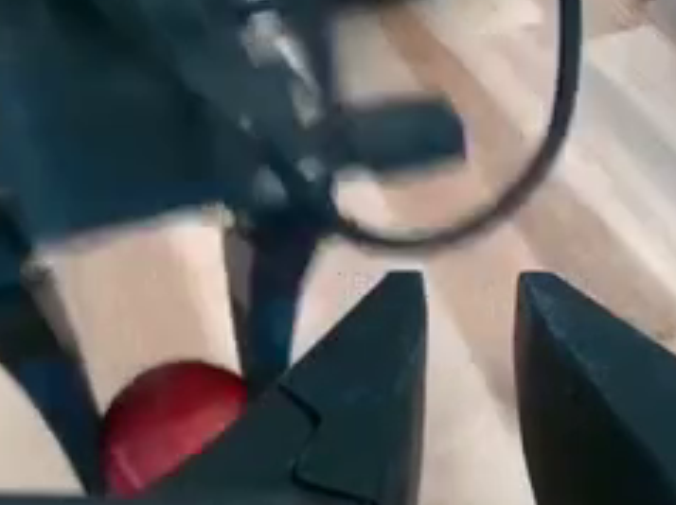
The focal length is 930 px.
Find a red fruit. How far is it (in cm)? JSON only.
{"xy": [177, 404], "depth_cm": 24.6}
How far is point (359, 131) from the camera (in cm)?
23.4
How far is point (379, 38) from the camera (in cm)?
50.0
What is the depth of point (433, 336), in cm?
34.2
